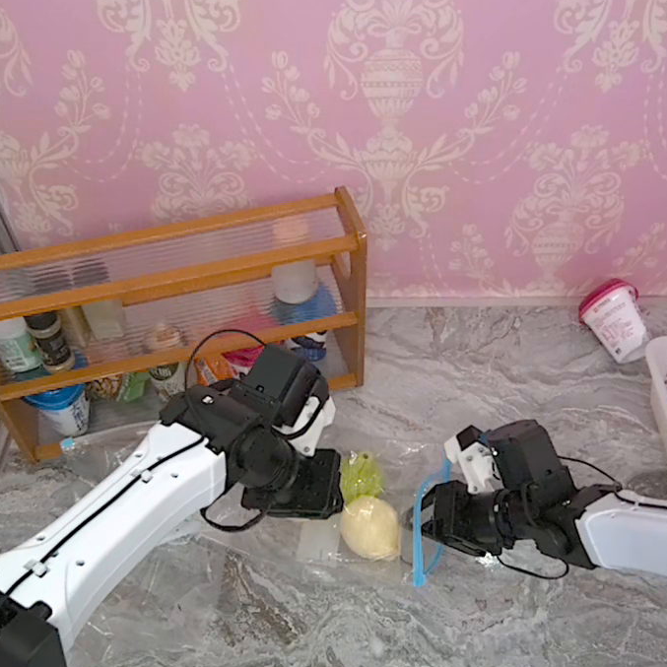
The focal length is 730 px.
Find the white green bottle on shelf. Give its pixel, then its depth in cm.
(11, 342), 90.4 cm
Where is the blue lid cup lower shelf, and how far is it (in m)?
(66, 409), 0.978 m
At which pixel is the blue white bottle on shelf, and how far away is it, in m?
(300, 297), 1.018 m
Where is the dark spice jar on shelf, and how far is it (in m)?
(45, 325), 0.883 m
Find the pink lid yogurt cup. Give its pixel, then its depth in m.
(610, 306), 1.134 m
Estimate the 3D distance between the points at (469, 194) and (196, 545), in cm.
63.2
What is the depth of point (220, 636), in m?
0.880
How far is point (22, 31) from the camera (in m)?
0.908
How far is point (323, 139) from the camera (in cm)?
102.2
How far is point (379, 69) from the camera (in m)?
0.940
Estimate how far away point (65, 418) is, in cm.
99.5
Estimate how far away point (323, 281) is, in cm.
106.5
